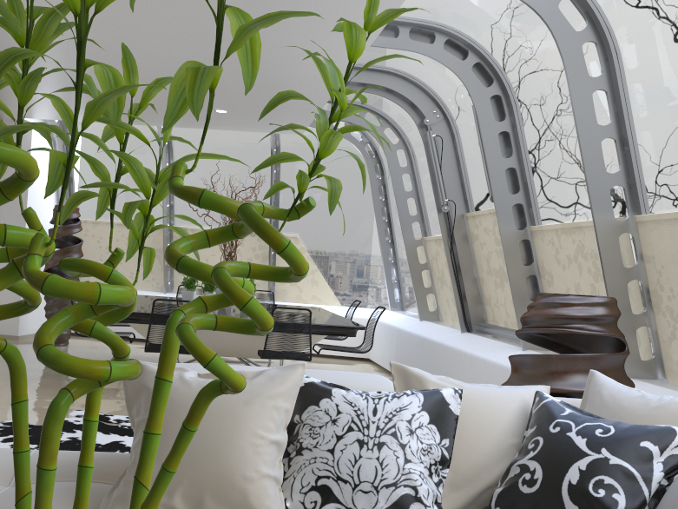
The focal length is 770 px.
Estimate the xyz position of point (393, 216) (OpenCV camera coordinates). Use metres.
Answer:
(0.76, -0.52, 10.80)

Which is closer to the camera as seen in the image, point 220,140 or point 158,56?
point 158,56

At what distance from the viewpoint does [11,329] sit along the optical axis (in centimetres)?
1020

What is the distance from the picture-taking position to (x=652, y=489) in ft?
6.87

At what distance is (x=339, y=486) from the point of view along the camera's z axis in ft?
7.25

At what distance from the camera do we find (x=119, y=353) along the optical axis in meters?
0.95

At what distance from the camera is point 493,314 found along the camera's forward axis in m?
7.52

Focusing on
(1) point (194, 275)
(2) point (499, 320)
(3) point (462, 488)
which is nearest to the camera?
(1) point (194, 275)

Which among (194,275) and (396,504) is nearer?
(194,275)

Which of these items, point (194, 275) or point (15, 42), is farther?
point (15, 42)

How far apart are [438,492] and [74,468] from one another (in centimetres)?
132

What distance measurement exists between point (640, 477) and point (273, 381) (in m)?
1.09

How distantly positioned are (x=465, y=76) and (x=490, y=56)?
0.24 metres

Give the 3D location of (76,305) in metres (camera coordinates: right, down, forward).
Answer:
(-0.26, 0.05, 0.76)

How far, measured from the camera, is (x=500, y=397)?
2.59m

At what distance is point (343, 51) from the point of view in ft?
19.2

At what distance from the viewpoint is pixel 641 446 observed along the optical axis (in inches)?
85.6

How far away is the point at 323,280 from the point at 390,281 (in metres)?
0.99

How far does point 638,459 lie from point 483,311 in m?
5.64

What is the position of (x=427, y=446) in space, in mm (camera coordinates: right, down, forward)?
(268, 582, 2313)

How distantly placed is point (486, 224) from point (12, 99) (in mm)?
5483

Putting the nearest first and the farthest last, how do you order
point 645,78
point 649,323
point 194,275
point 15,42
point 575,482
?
point 194,275 < point 575,482 < point 645,78 < point 649,323 < point 15,42

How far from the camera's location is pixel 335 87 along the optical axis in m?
0.81
